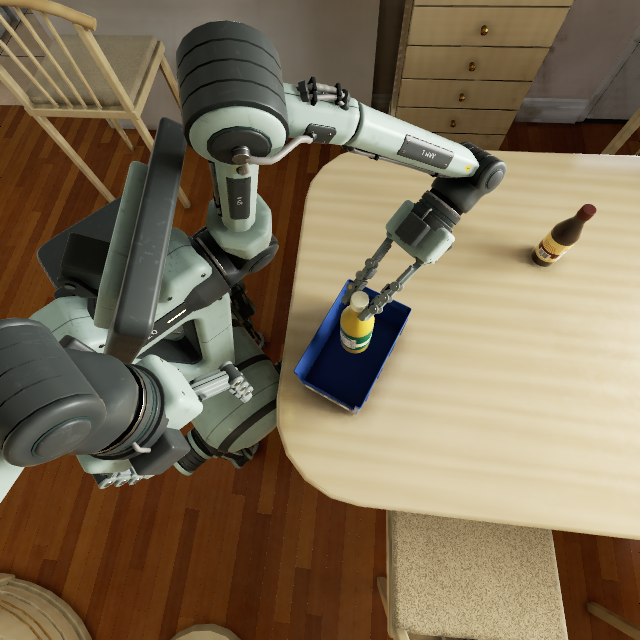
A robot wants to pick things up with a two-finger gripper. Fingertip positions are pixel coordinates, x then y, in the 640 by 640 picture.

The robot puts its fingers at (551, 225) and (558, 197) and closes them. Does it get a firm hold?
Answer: No

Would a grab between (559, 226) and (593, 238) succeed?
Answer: No

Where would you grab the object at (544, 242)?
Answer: [[567, 217], [592, 222]]

